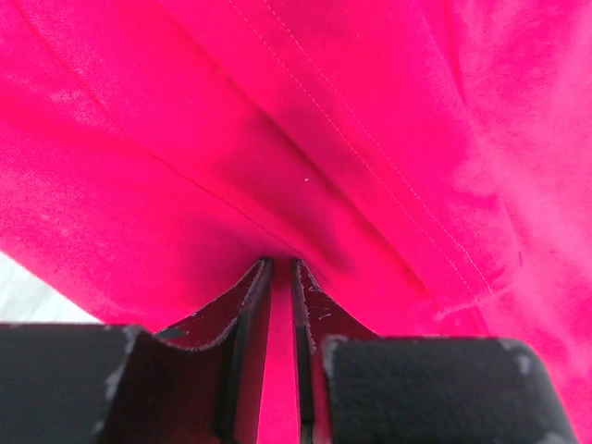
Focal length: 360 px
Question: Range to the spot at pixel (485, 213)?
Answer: Estimated at 143 mm.

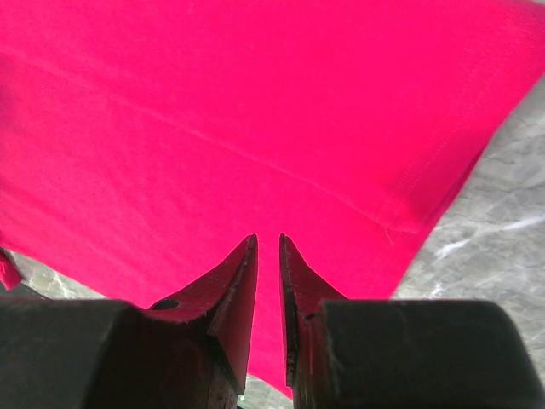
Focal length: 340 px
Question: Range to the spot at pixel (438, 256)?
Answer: Estimated at 198 mm.

